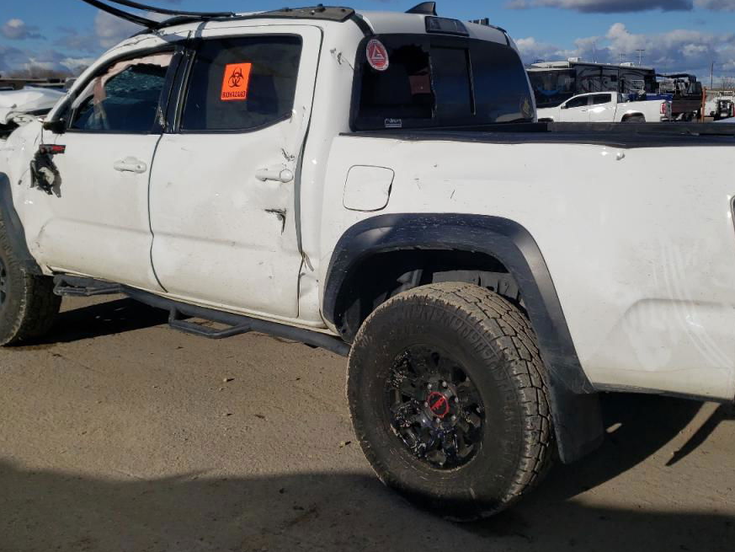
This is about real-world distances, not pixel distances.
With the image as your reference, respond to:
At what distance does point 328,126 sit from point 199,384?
1.90 m

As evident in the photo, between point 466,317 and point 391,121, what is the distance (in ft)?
4.19

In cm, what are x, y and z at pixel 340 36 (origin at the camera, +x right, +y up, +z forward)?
(-12, 104, 356)

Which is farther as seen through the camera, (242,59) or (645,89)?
(645,89)

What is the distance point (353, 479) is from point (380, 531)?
0.45 meters

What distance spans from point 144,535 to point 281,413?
1.22m

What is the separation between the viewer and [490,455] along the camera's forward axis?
291cm

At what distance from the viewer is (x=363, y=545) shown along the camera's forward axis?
2.99m

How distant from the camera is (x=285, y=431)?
4.02 metres

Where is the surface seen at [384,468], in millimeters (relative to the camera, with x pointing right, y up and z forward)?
(69, -766, 3270)

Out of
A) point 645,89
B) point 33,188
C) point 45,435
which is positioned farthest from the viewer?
point 645,89

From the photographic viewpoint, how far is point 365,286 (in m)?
3.47

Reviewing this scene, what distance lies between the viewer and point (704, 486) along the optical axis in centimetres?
333

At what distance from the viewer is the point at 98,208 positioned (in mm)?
4469

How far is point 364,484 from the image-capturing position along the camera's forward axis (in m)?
3.47

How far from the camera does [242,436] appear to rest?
13.0 feet

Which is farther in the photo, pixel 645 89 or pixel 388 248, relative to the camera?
pixel 645 89

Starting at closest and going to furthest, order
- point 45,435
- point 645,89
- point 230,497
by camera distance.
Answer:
point 230,497
point 45,435
point 645,89

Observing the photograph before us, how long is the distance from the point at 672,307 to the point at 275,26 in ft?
7.28

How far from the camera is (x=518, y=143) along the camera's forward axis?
2.81m

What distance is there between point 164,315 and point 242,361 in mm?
1273

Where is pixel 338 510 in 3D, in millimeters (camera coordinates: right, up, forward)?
(-111, -921, 3249)

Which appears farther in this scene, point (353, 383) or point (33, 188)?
point (33, 188)
